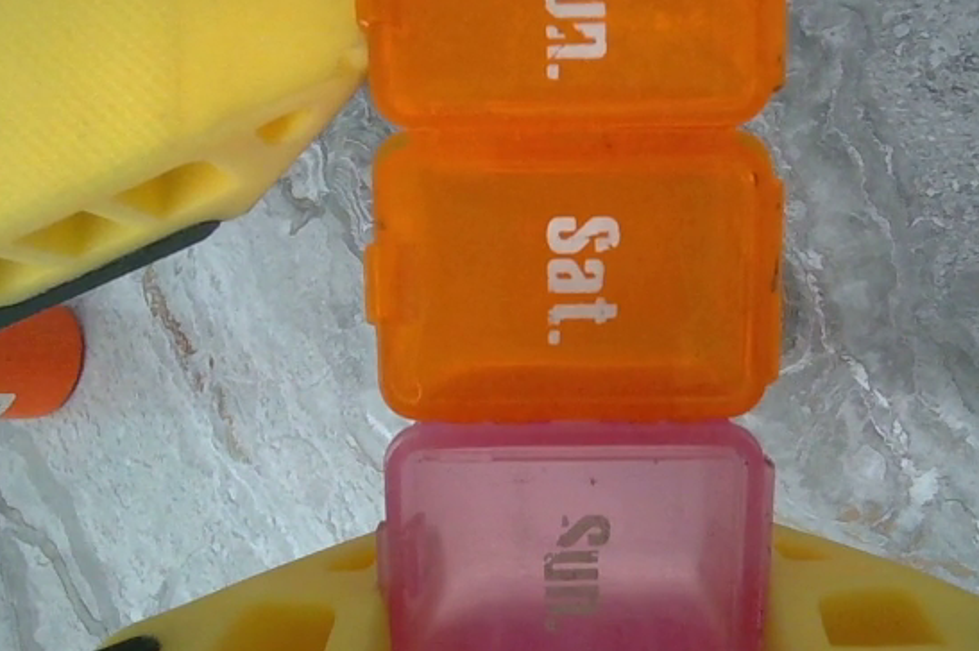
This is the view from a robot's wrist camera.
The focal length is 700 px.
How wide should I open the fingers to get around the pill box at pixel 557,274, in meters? 0.028 m.
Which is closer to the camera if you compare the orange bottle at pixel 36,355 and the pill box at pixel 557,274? The pill box.
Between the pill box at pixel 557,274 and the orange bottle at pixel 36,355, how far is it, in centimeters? 31.7 cm.
